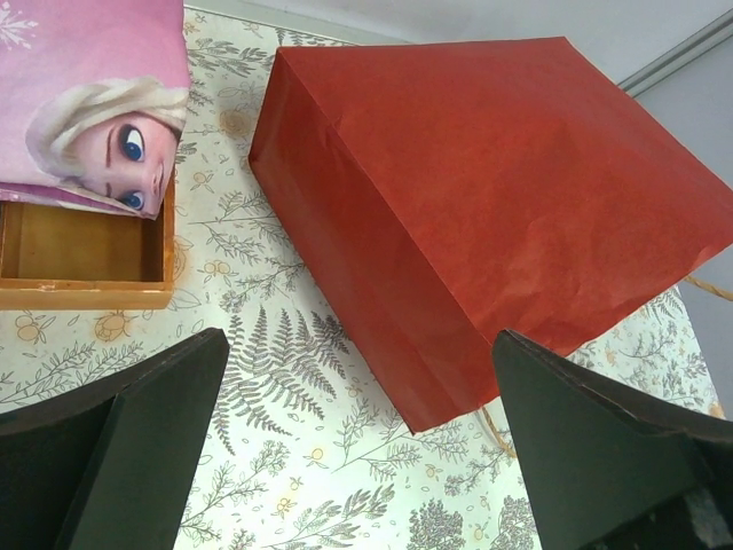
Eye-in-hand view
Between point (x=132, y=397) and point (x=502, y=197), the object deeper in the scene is point (x=502, y=197).
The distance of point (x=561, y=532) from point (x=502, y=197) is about 20.9 centimetres.
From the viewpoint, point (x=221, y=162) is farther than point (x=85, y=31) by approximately 11.9 centimetres.
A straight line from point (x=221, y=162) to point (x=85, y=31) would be 13.2 centimetres long.
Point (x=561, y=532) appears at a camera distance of 9.9 centimetres.
